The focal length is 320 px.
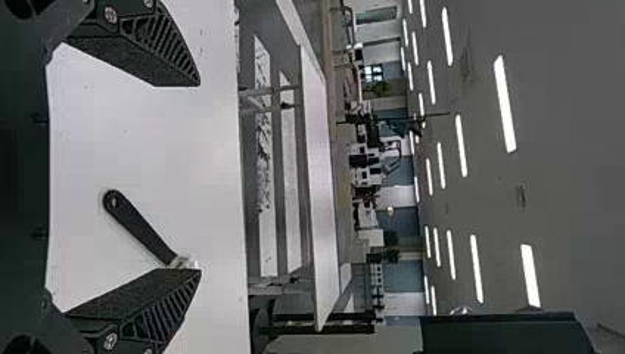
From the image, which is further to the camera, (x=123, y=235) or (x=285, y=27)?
(x=285, y=27)

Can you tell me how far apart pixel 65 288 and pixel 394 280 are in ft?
43.634

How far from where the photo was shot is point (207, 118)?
21.72 inches

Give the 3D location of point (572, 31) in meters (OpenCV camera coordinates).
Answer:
(2.146, -1.211, 2.671)

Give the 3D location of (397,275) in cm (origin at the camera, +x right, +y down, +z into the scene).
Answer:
(312.6, 390.0, 1252.3)

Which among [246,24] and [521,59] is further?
[521,59]

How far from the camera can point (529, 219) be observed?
12.164 ft

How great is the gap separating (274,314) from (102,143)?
275.7 centimetres

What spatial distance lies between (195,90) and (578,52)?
128.63 inches

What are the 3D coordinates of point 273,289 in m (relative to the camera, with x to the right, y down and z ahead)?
(-0.206, 0.534, 1.493)

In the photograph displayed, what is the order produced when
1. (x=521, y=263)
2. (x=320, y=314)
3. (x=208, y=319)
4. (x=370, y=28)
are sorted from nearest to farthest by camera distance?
(x=208, y=319) < (x=320, y=314) < (x=521, y=263) < (x=370, y=28)

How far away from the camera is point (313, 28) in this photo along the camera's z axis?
20.780 ft

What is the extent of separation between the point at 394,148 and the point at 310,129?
36.313 feet

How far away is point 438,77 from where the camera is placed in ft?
26.701

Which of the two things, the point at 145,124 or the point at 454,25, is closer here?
the point at 145,124

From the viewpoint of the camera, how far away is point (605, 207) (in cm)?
244.5

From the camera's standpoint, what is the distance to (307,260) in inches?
160.55

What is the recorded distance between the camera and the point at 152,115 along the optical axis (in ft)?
1.373

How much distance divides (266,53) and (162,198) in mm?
3088

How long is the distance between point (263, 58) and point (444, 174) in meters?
6.640

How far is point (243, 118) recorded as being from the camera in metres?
2.558

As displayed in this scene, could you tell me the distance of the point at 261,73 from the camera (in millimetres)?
3041

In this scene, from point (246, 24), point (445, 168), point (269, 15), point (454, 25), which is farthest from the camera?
point (445, 168)
